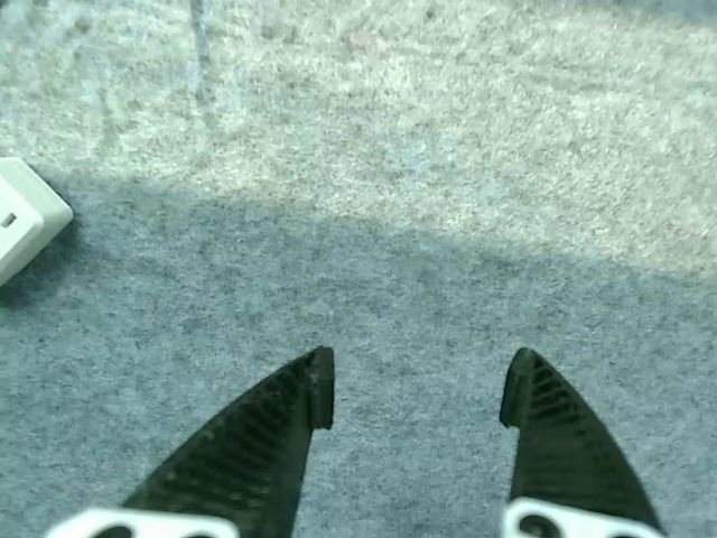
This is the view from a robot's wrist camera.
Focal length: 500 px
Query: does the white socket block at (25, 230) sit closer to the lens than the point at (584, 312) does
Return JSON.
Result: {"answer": true}
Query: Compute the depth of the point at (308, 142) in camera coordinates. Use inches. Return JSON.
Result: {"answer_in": 7.3}
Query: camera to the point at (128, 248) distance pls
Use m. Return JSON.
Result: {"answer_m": 0.193}
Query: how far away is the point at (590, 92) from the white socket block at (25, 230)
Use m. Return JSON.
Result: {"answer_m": 0.201}
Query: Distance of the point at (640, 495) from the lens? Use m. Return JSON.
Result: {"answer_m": 0.082}
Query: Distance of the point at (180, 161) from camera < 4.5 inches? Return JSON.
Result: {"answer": false}
